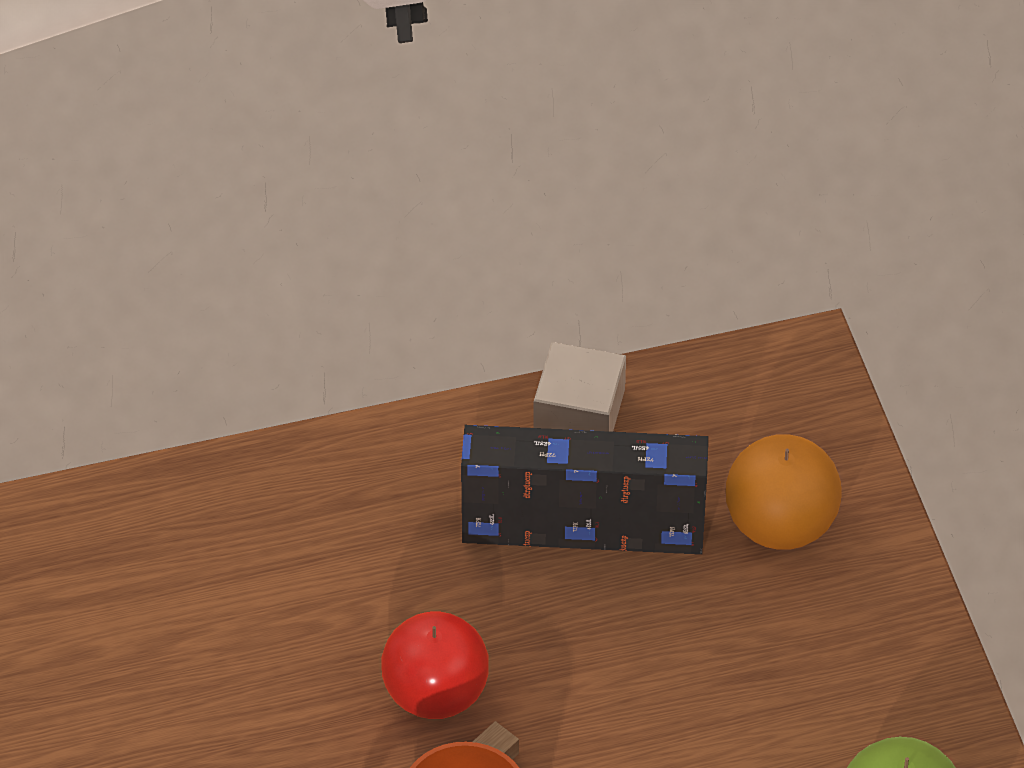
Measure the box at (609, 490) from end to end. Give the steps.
Actual size: about 16.8 cm
Opposite edges: (461, 483), (705, 495)
Size in pixels = sqrt((705 - 461)^2 + (495 - 483)^2) = 244 px
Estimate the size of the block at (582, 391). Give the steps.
Actual size: about 6.0 cm
Opposite edges: (539, 384), (621, 399)
Size in pixels = sqrt((621 - 539)^2 + (399 - 384)^2) = 83 px
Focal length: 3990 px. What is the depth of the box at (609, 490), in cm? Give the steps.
Distance = focal length * actual size / size in pixels = 3990 * 16.8 / 244 = 274.7 cm
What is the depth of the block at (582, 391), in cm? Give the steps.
Distance = focal length * actual size / size in pixels = 3990 * 6.0 / 83 = 288.4 cm
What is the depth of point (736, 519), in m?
2.773
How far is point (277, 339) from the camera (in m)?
3.809
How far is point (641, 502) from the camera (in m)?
2.753
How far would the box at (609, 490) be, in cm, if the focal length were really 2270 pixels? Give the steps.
Distance = focal length * actual size / size in pixels = 2270 * 16.8 / 244 = 156.3 cm
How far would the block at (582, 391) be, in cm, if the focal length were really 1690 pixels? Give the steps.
Distance = focal length * actual size / size in pixels = 1690 * 6.0 / 83 = 122.2 cm
